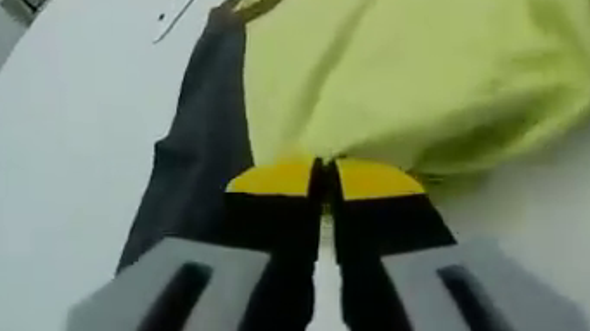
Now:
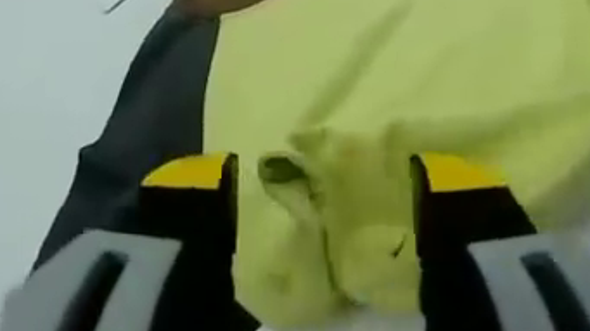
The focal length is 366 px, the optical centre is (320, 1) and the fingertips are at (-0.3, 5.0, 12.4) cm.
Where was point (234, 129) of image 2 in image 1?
[267, 113]
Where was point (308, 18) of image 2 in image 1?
[309, 12]
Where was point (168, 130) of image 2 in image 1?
[221, 120]
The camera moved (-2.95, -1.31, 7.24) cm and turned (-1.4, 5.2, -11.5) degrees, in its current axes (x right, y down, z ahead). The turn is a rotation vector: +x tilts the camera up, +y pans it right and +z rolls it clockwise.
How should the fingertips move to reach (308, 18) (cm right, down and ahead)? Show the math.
Match in image 1: (309, 12)
Lens distortion: small
Without the rotation = (309, 12) rotated by (1.4, -5.2, 11.5) degrees = (275, -3)
Shift in x = 275 - 308 = -33 px
Pixels from centre = 275 - 320 = -45 px
Depth = (focal length * move right - pixels from centre * move ahead) / shift = (366 * (-2.95) - (-45) * 7.24) / (-33) = (-1079.7 - (-325.8)) / (-33) = -753.9 / (-33) = 22.8 cm
Right of the camera = (x - centre x) * depth / focal length = (308 - 320) * 22.8 / 366 = -0.7 cm
Down from the camera = (y - centre y) * depth / focal length = (18 - 1) * 22.8 / 366 = 1.1 cm
Offset = (right, down, depth) - fingertips = (-0.7, 1.1, 22.8) - (-0.3, 5.0, 12.4) = (-0.4, -3.9, 10.4) cm
Between the fingers? no
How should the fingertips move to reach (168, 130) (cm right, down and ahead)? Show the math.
Match in image 1: (221, 120)
Lens distortion: too large to triangulate
Estimated depth: about 18.7 cm
Right of the camera: about -8.7 cm
Down from the camera: about 7.4 cm
Offset = (right, down, depth) - fingertips = (-8.7, 7.4, 18.7) - (-0.3, 5.0, 12.4) = (-8.4, 2.4, 6.3) cm
Between the fingers? no
